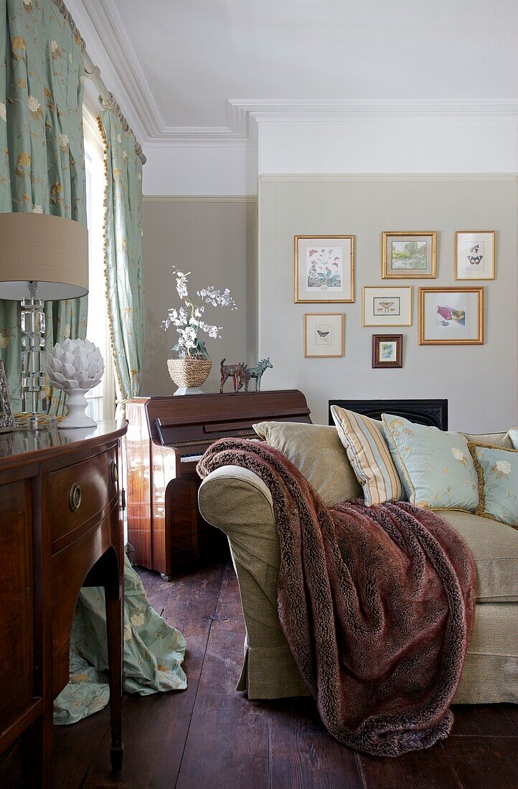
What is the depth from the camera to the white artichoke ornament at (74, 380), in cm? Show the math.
Opposite edges: (76, 339), (76, 429)
Physical span across the view ≈ 23.2 cm
Apparent span = 429 - 339 = 90 px
Focal length ≈ 580 px
Distance from the camera = focal length · physical span / apparent span = 580 · 23.2 / 90 = 149.5 cm
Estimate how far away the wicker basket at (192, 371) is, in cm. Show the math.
Opposite edges: (167, 368), (211, 368)
Physical span across the view ≈ 28.3 cm
Apparent span = 211 - 167 = 44 px
Distance from the camera = focal length · physical span / apparent span = 580 · 28.3 / 44 = 373.0 cm
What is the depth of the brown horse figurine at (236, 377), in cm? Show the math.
Opposite edges: (222, 359), (222, 392)
Physical span across the view ≈ 22.6 cm
Apparent span = 392 - 359 = 33 px
Distance from the camera = focal length · physical span / apparent span = 580 · 22.6 / 33 = 397.2 cm
